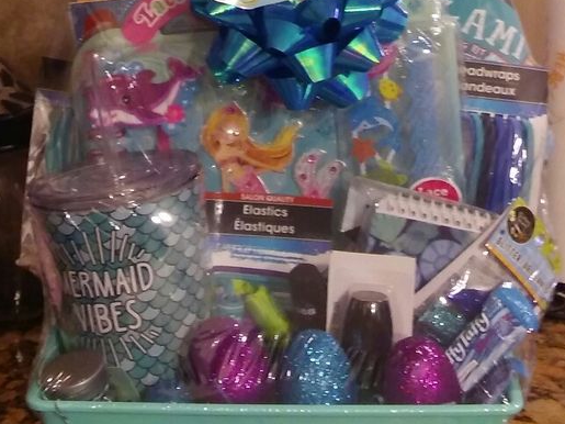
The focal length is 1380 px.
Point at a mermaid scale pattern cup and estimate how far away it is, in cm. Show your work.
Pixel: (124, 263)
Edge pixels: (102, 167), (145, 386)
Apparent size = √((145 − 102)² + (386 − 167)²) = 223 px
Actual size ≈ 13.3 cm
Distance from the camera = focal length × actual size / apparent size = 1380 × 13.3 / 223 = 82.3 cm
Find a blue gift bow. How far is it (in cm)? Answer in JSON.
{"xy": [306, 25], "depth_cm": 87.1}
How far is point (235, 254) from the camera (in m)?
0.915
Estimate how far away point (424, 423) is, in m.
0.775
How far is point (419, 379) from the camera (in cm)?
80.6
